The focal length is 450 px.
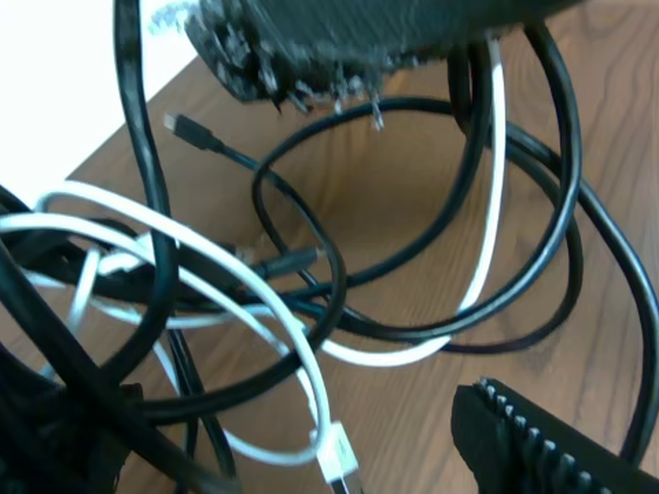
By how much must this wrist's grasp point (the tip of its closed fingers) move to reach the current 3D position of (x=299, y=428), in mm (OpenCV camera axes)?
(-15, 101, 233)

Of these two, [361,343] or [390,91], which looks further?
[390,91]

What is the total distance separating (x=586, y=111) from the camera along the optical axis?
51.7 centimetres

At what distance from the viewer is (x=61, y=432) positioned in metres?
0.07

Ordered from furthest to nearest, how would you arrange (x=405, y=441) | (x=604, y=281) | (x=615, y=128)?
(x=615, y=128), (x=604, y=281), (x=405, y=441)

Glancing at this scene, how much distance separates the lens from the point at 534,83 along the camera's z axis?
0.56 m

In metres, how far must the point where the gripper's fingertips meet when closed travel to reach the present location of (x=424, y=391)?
0.27

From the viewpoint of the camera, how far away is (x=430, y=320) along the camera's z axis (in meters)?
0.37

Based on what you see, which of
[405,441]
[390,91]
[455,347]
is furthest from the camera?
[390,91]

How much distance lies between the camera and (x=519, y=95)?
1.806 feet

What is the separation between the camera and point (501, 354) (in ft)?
1.14

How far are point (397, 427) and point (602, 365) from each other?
157 millimetres

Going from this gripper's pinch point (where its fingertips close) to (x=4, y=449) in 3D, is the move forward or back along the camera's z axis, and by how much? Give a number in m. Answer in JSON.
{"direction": "back", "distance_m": 0.033}

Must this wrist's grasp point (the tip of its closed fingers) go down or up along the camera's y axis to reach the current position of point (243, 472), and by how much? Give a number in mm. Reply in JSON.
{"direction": "down", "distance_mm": 127}

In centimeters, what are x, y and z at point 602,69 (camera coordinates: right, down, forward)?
(33.2, -21.7, 56.3)

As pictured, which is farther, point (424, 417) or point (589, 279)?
point (589, 279)

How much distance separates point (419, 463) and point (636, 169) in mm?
359

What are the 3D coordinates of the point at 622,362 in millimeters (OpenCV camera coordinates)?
(212, 84, 336)

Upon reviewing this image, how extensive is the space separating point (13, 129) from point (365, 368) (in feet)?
1.53

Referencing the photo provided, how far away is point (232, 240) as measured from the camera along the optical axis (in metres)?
0.45

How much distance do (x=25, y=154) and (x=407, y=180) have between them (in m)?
0.44

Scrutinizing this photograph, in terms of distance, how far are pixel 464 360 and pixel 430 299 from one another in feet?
0.19

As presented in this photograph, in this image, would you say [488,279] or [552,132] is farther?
[552,132]

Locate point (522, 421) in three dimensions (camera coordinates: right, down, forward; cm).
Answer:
(3.6, 3.3, 8.6)

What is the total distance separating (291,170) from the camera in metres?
0.51

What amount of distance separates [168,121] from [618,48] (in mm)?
583

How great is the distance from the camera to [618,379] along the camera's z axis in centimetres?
32.9
